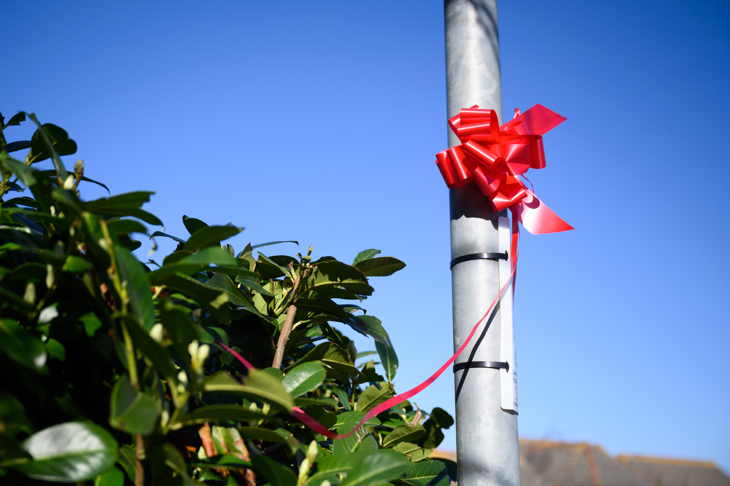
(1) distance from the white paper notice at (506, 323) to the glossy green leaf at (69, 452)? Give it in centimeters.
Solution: 67.6 centimetres
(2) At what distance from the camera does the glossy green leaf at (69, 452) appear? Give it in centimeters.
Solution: 62.9 centimetres
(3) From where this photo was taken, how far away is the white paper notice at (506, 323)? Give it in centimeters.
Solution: 106.0 centimetres
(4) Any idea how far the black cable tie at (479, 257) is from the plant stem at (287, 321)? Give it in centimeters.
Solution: 33.4 centimetres
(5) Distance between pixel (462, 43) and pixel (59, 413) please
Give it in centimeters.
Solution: 87.8 centimetres
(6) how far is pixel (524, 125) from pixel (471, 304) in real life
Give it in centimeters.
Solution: 34.6 centimetres
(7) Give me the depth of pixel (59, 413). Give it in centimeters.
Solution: 70.4 centimetres
